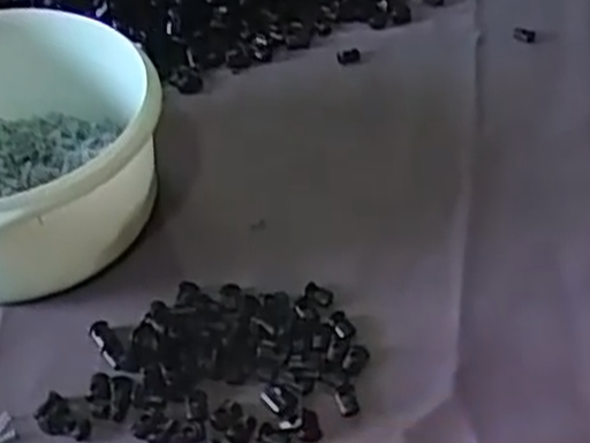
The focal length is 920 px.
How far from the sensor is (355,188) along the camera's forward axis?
1.656 feet

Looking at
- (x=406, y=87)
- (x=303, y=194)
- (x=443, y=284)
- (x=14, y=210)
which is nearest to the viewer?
(x=14, y=210)

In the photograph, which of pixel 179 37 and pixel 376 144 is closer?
pixel 376 144

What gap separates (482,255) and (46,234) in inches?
8.36

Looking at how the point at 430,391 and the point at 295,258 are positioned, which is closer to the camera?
the point at 430,391

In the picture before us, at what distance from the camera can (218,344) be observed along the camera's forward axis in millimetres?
432

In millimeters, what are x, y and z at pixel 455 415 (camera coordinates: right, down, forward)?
(70, 85, 402)

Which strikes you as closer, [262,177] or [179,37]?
[262,177]

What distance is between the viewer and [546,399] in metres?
0.409

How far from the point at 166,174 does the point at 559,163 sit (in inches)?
8.53

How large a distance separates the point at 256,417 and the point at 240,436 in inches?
0.49

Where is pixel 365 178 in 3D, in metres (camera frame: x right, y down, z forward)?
(0.039, -0.024, 0.513)

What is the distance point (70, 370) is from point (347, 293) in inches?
5.36

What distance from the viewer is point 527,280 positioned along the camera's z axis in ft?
1.499

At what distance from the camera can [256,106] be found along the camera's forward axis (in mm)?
559

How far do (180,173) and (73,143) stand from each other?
6.0 cm

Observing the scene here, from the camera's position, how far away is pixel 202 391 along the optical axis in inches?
16.34

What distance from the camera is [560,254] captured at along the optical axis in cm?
46.6

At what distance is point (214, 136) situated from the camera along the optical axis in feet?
1.780

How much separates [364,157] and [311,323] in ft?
0.405

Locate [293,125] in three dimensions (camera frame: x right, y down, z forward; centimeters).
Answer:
(-0.1, -5.6, 53.7)

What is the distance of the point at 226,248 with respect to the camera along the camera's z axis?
48.5 centimetres

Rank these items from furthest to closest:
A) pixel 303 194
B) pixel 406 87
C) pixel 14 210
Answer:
pixel 406 87 > pixel 303 194 > pixel 14 210
